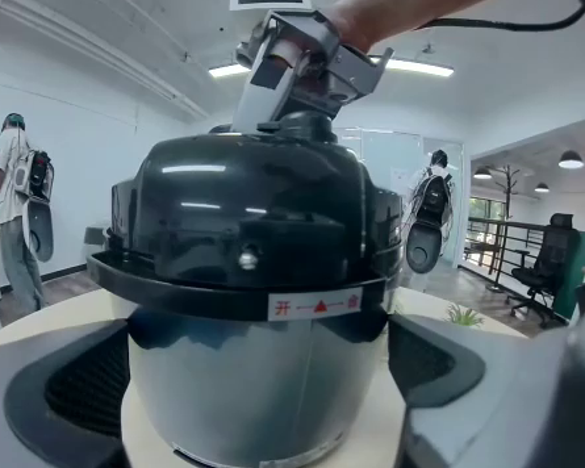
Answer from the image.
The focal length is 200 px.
### whats closer to the camera the point at [235, 90] or the point at [111, 111]
the point at [111, 111]

### Distance, the point at [112, 124] to the point at [360, 124] (cm)?
415 cm

### Quick one: depth of the point at [145, 125] (cm)?
255 cm

